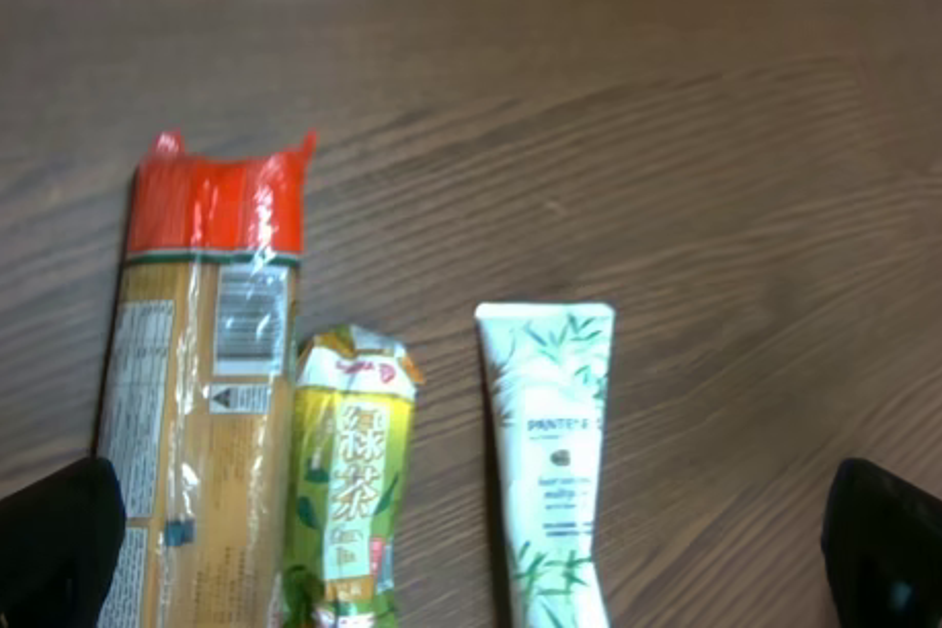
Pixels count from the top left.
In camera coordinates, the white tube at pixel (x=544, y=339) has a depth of 35.8cm.
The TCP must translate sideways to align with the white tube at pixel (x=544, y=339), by 4.5cm to the right.
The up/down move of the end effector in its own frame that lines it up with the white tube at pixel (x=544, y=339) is 12.3cm down.
